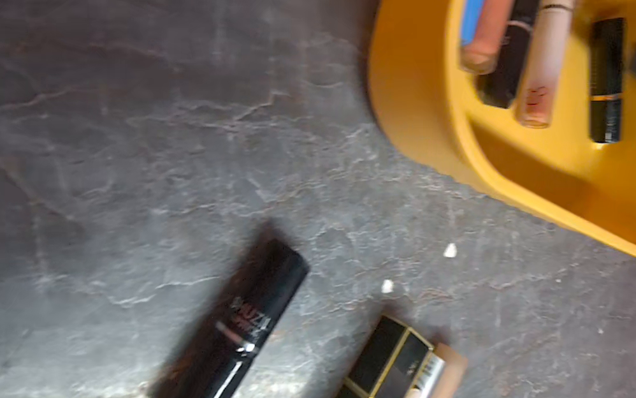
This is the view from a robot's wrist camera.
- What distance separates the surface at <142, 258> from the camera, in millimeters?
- Along the camera's viewing axis, the surface at <142, 258> is 164 millimeters out.
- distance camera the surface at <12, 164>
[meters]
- From the viewpoint of this photo, the surface at <12, 164> is 0.143 meters away.
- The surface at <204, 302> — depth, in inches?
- From where the picture was taken, the surface at <204, 302> is about 7.0 inches away.
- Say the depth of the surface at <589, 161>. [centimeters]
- In camera coordinates, the surface at <589, 161> has a depth of 30.4 centimeters.
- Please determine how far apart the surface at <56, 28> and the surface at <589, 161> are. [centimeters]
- The distance separating the surface at <56, 28> and the surface at <589, 161> is roughly 32.7 centimeters.
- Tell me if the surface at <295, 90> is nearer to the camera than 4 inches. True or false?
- false
